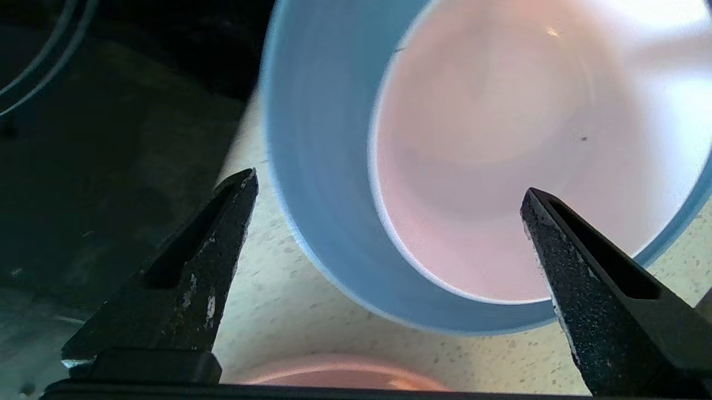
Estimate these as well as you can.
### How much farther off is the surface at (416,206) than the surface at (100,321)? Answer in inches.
3.5 inches

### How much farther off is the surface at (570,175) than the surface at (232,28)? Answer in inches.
1.4 inches

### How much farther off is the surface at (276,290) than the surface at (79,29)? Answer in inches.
1.8 inches

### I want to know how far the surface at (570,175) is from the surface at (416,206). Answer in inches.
3.1 inches

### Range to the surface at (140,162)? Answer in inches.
5.5 inches

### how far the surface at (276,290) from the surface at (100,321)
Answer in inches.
4.1 inches

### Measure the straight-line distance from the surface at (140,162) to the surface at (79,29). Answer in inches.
1.9 inches

